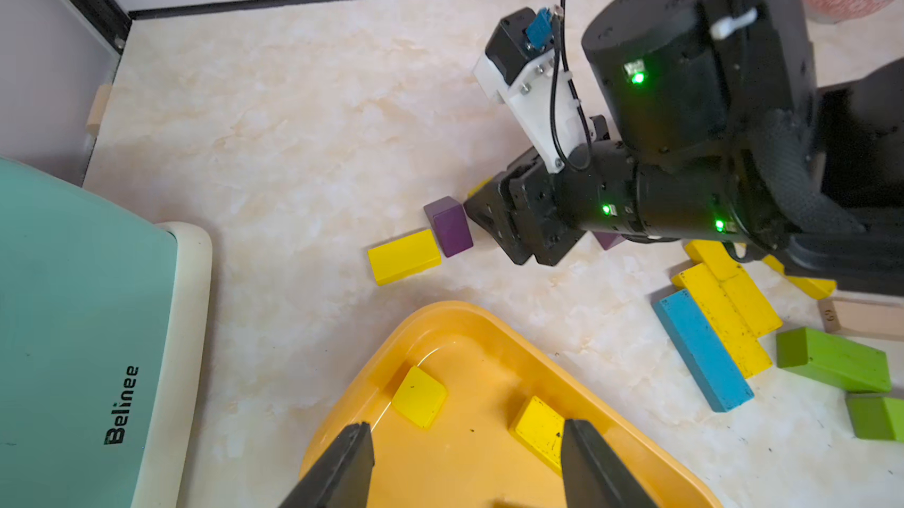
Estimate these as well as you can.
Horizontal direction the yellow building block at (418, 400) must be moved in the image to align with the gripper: right.
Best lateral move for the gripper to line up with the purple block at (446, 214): left.
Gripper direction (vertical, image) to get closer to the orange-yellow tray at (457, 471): down.
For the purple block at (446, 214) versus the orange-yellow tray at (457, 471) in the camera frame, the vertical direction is up.
